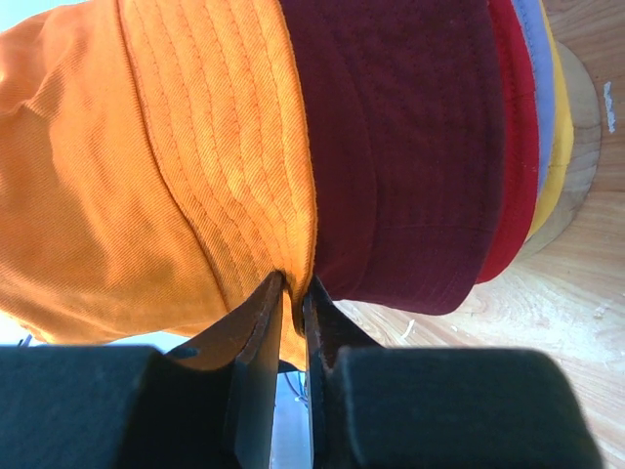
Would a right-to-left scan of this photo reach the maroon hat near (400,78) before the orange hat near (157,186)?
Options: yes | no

yes

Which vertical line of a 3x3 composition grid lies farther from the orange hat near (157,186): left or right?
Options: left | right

right

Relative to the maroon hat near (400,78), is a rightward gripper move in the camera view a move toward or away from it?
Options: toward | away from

toward

